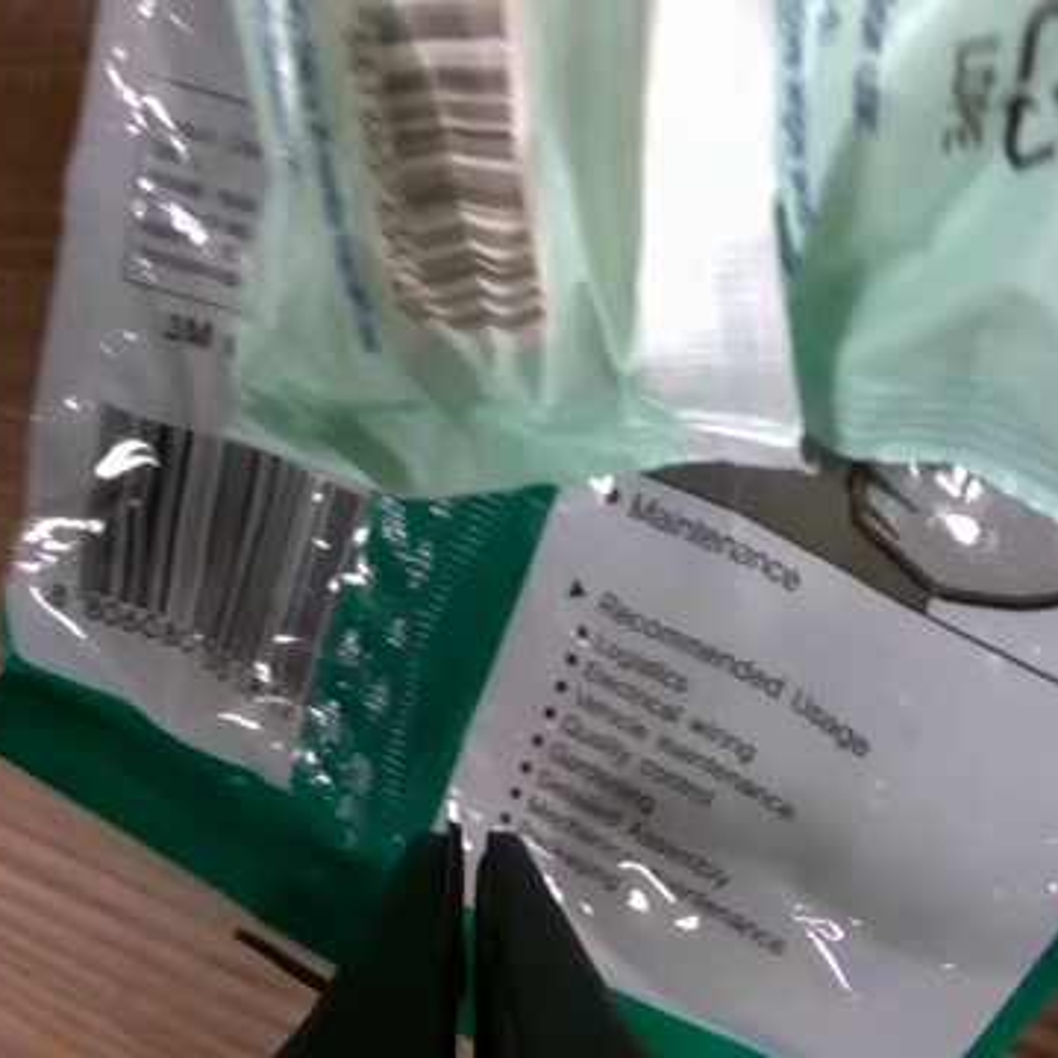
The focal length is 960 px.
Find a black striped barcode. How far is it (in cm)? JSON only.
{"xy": [433, 63], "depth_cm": 6.5}
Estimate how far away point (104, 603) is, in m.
0.127
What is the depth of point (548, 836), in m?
0.110
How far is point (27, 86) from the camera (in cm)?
13.4
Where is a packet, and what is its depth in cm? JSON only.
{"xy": [806, 692], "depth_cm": 9.1}
